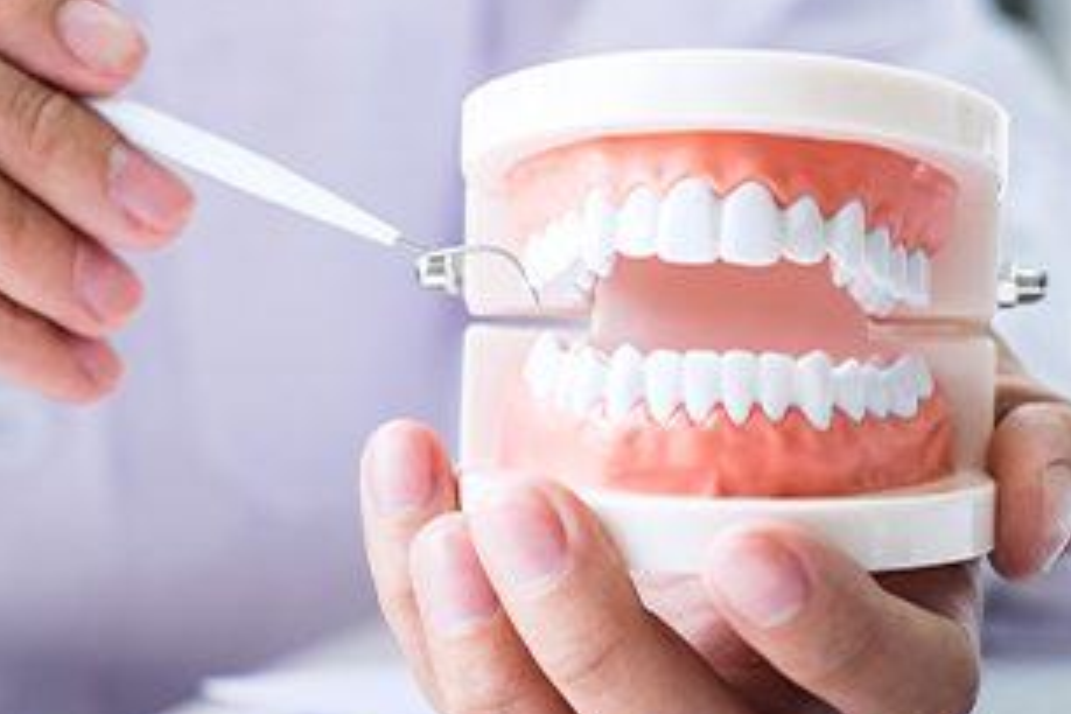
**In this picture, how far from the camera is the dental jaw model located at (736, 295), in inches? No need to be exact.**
21 inches

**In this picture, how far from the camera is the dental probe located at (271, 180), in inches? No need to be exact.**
21 inches

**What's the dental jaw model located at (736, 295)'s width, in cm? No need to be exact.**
8 centimeters

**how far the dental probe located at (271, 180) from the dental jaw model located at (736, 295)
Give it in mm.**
76 millimeters

